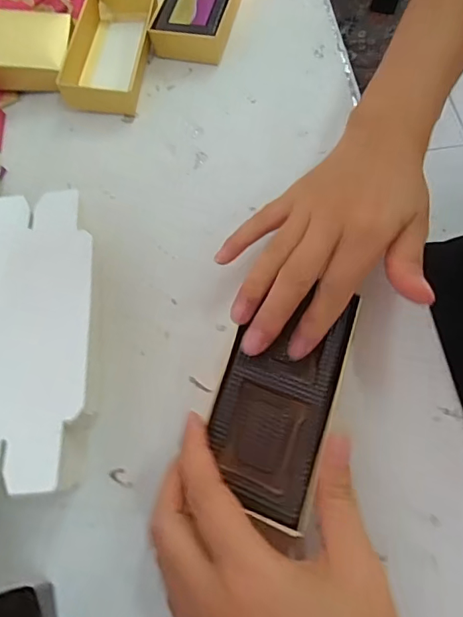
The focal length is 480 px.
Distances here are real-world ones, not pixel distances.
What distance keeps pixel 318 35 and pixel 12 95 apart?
10.13 inches

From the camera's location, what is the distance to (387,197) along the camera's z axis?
248mm

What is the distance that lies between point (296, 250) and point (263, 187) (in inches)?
3.48

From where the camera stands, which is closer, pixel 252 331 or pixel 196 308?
pixel 252 331

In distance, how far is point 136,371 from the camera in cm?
29.6

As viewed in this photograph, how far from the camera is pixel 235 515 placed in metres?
0.226

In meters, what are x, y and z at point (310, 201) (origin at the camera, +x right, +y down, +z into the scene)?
(0.045, -0.062, 0.264)

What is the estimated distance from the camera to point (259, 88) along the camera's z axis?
0.343 meters

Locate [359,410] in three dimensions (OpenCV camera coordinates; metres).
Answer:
(0.069, 0.049, 0.287)

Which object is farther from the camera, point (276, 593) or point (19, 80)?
point (19, 80)

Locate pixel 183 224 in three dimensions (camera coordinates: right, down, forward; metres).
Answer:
(-0.033, -0.059, 0.316)

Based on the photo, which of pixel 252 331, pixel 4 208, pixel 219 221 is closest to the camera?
pixel 252 331

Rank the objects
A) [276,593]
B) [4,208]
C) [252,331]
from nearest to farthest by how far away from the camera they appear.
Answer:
[276,593] < [252,331] < [4,208]

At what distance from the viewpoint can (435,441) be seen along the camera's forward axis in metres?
0.278

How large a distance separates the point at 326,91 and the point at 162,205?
6.05 inches

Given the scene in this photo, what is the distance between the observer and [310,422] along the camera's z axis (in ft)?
0.857

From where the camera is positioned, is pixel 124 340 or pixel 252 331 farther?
pixel 124 340

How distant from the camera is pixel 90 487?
11.17 inches

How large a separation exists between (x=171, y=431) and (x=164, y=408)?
0.012 meters

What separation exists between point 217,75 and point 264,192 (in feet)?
0.373

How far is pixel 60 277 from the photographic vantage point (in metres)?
0.274

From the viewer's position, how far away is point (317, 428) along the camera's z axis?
0.260 meters

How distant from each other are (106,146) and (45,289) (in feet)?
0.419
